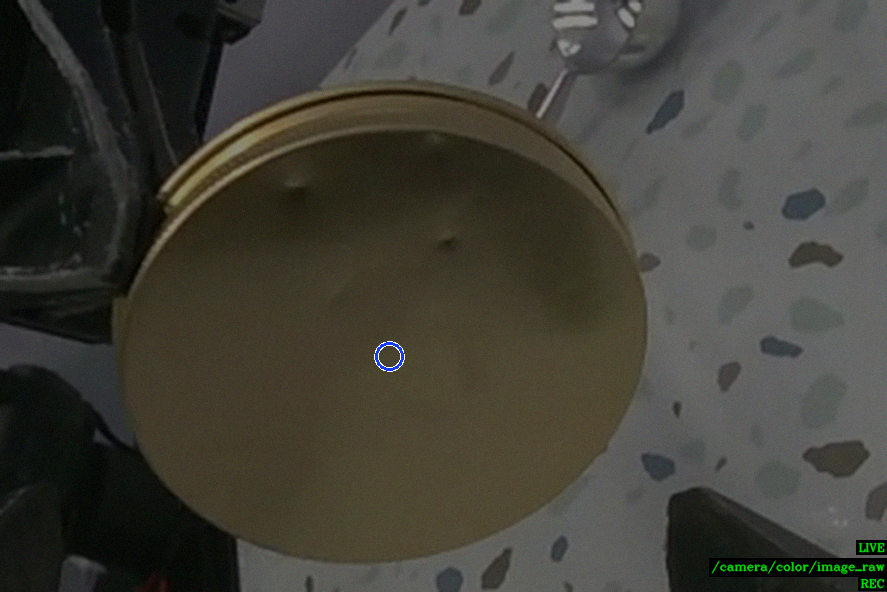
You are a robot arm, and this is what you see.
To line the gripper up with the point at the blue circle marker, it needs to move 4 millimeters right.
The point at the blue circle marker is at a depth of 159 millimeters.
